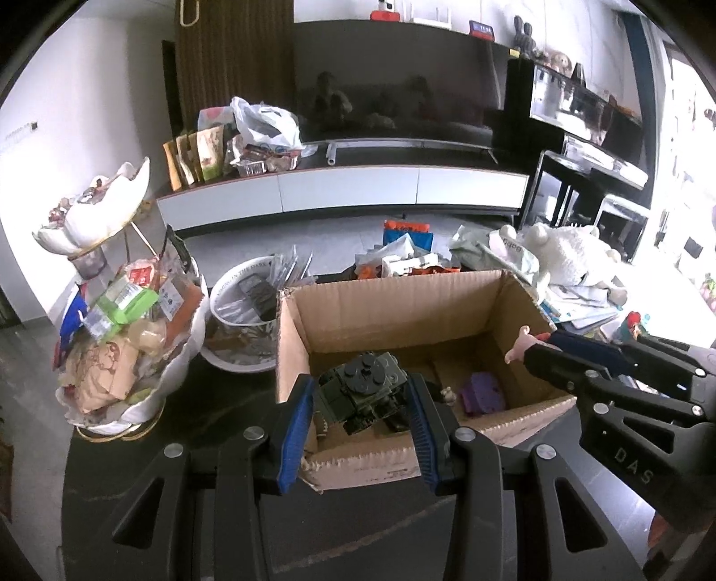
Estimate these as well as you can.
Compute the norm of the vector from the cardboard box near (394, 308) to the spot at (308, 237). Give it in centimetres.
123.4 cm.

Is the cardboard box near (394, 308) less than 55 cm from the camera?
Yes.

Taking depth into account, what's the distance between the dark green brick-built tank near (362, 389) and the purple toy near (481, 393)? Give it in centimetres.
23.5 cm.

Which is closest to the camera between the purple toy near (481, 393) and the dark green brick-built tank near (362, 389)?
The dark green brick-built tank.

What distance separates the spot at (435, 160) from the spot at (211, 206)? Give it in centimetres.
112.8 cm.

